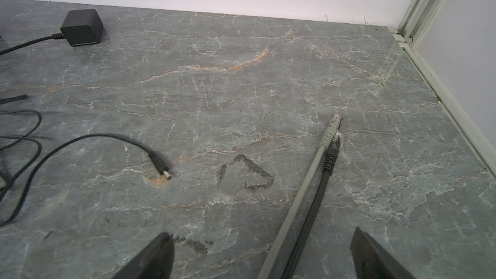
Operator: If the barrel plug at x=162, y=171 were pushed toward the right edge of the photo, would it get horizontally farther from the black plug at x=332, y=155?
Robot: no
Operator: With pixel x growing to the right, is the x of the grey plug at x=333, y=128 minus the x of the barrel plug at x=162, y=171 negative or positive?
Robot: positive
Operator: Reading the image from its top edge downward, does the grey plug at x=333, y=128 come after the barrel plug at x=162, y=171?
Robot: no
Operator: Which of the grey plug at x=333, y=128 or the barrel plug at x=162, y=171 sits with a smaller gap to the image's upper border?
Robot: the grey plug
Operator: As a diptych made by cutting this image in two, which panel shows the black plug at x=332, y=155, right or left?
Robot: right
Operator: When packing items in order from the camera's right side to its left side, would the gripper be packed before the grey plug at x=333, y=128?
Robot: no
